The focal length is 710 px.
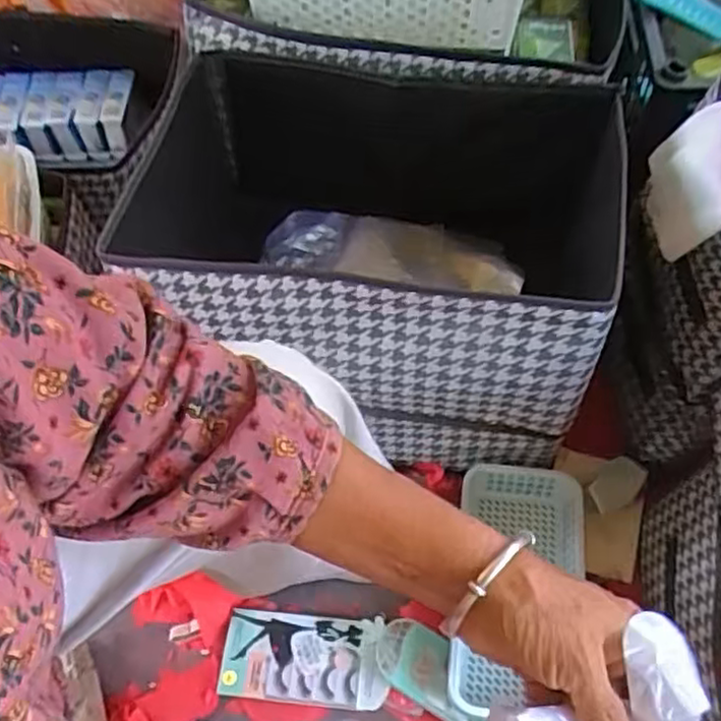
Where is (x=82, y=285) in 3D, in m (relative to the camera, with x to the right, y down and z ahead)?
(-0.116, -0.030, 0.303)

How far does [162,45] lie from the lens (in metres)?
1.027

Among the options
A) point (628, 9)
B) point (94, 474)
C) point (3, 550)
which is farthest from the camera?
point (628, 9)

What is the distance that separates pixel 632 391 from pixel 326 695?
1.601 ft

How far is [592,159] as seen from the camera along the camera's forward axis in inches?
29.07

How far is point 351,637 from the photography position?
73.8 cm

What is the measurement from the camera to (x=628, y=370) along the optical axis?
825mm

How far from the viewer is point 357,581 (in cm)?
78.9

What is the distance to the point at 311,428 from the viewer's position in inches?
13.06

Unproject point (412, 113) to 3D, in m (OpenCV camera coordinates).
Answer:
(0.053, -0.244, 0.741)

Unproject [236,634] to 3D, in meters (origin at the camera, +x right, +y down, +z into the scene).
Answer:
(-0.136, 0.300, 0.748)

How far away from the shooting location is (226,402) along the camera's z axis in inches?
12.97

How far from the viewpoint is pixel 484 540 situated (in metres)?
0.322

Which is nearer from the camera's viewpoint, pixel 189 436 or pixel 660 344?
pixel 189 436

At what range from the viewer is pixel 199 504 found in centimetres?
32.2

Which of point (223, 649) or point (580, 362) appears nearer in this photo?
point (580, 362)

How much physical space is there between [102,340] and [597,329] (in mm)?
386

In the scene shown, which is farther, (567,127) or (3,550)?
(567,127)

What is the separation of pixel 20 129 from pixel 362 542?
91.4 centimetres

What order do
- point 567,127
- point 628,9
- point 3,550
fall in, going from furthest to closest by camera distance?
point 628,9, point 567,127, point 3,550

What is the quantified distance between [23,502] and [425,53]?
1.905 feet

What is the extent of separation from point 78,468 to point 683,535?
59.8 centimetres

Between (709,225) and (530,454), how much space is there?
29.3 cm
